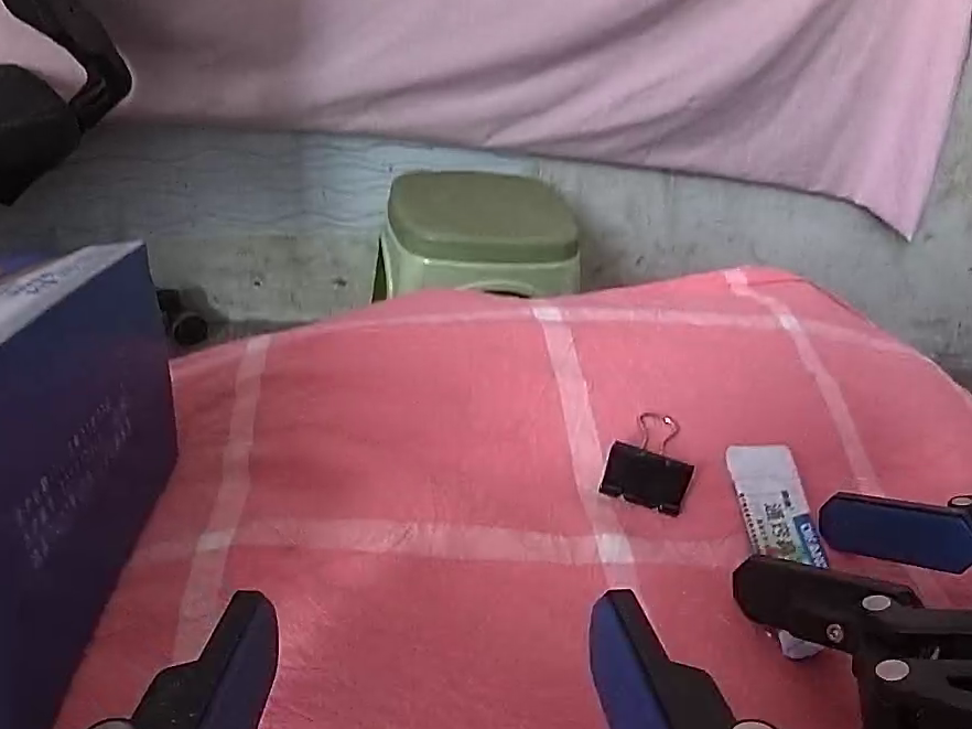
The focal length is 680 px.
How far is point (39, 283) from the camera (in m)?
0.137
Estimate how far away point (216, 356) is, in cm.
23.1
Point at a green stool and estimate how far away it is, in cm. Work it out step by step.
Position in the image: (499, 234)
Endpoints: (381, 236), (576, 232)
Apparent span = sqrt((576 - 381)^2 + (236 - 232)^2) = 195 px
Real span: about 23.4 cm
Distance from the camera = focal length * real span / apparent span = 680 * 23.4 / 195 = 81.6 cm
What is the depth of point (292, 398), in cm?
20.5
